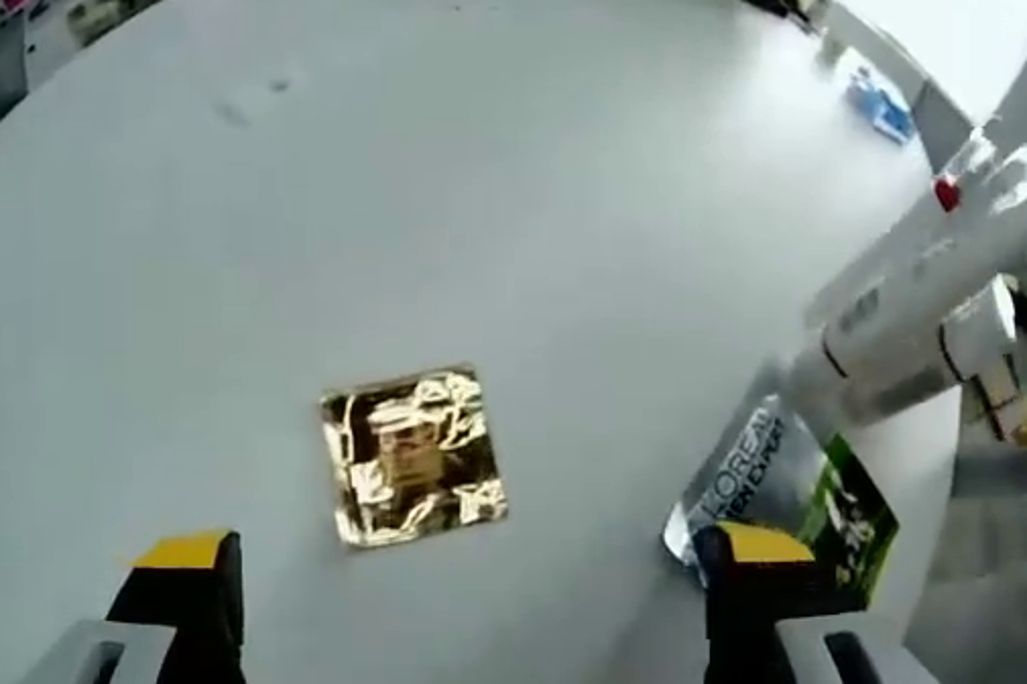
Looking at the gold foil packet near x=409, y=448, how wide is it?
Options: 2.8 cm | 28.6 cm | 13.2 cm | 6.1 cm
6.1 cm
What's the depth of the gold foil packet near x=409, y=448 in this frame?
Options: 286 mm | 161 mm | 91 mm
161 mm
